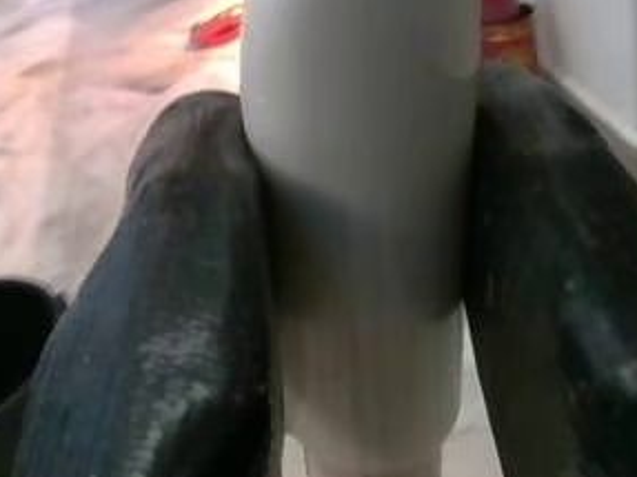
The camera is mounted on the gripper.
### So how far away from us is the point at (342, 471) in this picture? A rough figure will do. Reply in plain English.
The depth at the point at (342, 471) is 11 cm.

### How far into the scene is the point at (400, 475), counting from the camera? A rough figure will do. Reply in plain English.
The point at (400, 475) has a depth from the camera of 11 cm.

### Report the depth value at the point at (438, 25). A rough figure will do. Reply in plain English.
The distance between the camera and the point at (438, 25) comes out to 7 cm.

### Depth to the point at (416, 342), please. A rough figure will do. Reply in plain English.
The distance from the camera to the point at (416, 342) is 9 cm.

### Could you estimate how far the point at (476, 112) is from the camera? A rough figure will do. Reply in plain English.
The point at (476, 112) appears at a camera distance of 8 cm.

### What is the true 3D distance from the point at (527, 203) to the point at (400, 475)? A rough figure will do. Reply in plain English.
The Euclidean distance from the point at (527, 203) to the point at (400, 475) measures 5 cm.

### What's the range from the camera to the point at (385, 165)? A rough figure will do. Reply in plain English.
Judging by eye, the point at (385, 165) is 8 cm from the camera.

